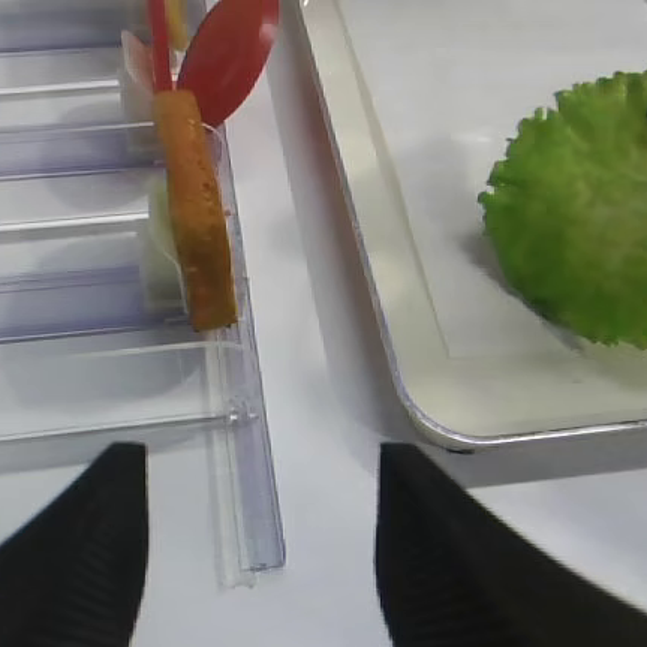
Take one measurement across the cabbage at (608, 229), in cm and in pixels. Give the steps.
Real size ≈ 13.2 cm
Edge pixels: (608, 78), (608, 343)
Apparent size = 343 - 78 = 265 px
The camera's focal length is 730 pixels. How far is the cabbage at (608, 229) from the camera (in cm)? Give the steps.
Depth = focal length × real size / apparent size = 730 × 13.2 / 265 = 36.4 cm
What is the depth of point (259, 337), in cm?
37.1
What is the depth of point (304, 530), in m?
0.31
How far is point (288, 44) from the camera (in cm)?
48.9
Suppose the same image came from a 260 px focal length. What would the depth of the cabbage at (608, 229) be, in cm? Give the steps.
Depth = focal length × real size / apparent size = 260 × 13.2 / 265 = 13.0 cm
